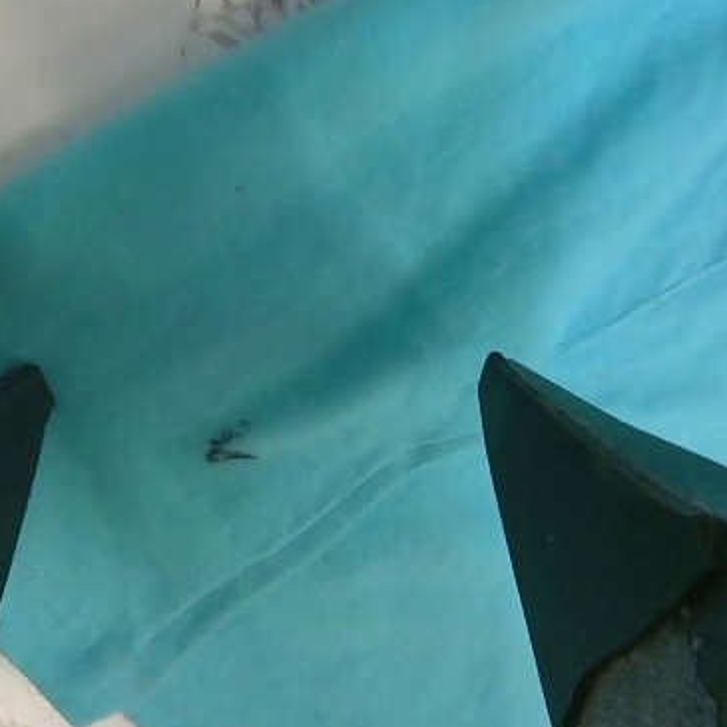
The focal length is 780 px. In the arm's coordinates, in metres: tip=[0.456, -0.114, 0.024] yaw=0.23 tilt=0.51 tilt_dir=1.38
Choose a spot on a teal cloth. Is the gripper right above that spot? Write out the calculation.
Teal cloth: pixel (584, 144)
Spot straight below the gripper: (243, 353)
Gap right in the picture ≈ 0.070 m
Gap up in the picture ≈ 0.039 m
Picture right, in the arm's axes = (cos(yaw), sin(yaw)) = (cos(0.23), sin(0.23)) = (0.974, 0.228)
Picture up, in the arm's axes = (-sin(yaw), cos(yaw)) = (-0.228, 0.974)
Move = gap right * picture right + gap up * picture up = 0.070 * (0.974, 0.228) + 0.039 * (-0.228, 0.974) = (0.059, 0.054) m
Goal = tip + move = (0.456, -0.114) + (0.059, 0.054) = (0.515, -0.060) m
Length of the move = sqrt(0.059^2 + 0.054^2) = 0.080 m
Lined up (within 0.02 m)? 0.080 >= 0.02, so no
